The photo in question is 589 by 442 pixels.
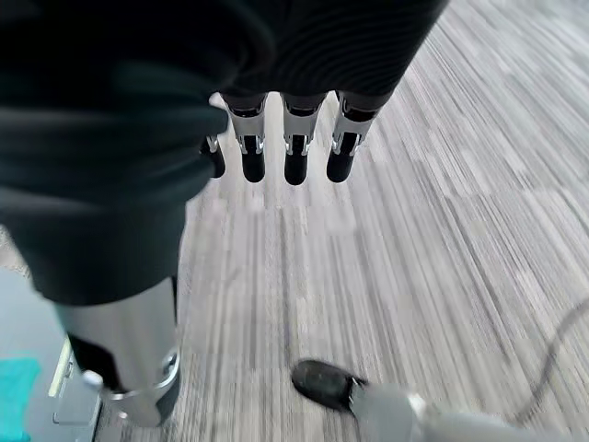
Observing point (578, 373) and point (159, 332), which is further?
point (578, 373)

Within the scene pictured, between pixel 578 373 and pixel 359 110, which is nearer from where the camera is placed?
pixel 359 110

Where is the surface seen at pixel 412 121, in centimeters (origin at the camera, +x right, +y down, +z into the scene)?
(40.0, -34.5, 87.0)

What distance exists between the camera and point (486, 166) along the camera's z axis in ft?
2.510

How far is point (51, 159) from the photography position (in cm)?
4.8

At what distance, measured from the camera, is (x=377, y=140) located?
84.6 cm

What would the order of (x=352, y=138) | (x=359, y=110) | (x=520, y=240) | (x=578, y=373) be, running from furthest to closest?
(x=520, y=240) > (x=578, y=373) > (x=352, y=138) > (x=359, y=110)

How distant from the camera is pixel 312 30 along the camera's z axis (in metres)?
0.063

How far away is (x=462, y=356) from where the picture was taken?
54.0cm

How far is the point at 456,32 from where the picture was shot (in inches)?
41.45

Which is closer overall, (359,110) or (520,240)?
(359,110)

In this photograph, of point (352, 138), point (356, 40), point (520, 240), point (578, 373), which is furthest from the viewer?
point (520, 240)

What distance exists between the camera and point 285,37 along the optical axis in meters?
0.063

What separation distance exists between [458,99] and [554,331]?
0.697m

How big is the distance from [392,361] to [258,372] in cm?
25.5

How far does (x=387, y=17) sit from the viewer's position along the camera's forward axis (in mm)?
63

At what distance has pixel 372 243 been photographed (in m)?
0.675

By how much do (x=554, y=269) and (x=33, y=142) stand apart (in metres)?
0.847

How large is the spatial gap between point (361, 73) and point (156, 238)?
6.8 centimetres

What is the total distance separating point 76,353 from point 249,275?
58.9 centimetres

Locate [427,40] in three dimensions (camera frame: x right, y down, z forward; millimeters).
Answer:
(541, -718, 1055)

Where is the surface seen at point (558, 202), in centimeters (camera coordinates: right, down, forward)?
(67.5, -8.1, 69.4)

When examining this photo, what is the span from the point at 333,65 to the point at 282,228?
2.106ft
